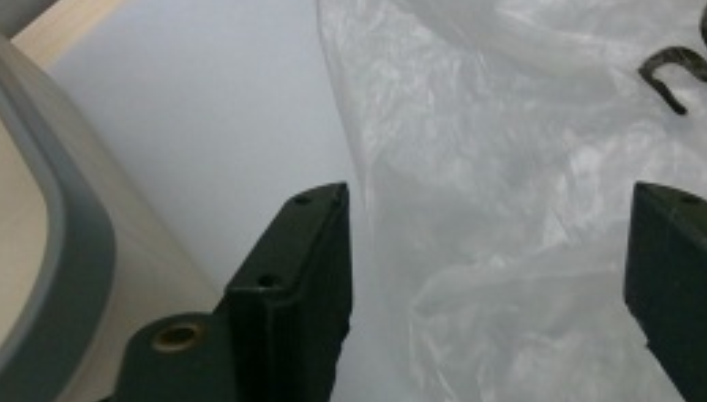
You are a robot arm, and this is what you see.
[INFO] estimated depth of the bag at <683, 64> (centimetres): 19
[INFO] foreground pick, the surface at <435, 266> vs the surface at <110, 376>: surface at <110, 376>
[INFO] camera range to the surface at <293, 121> (centimetres): 25
[INFO] camera range to the surface at <574, 75> (centimetres): 20
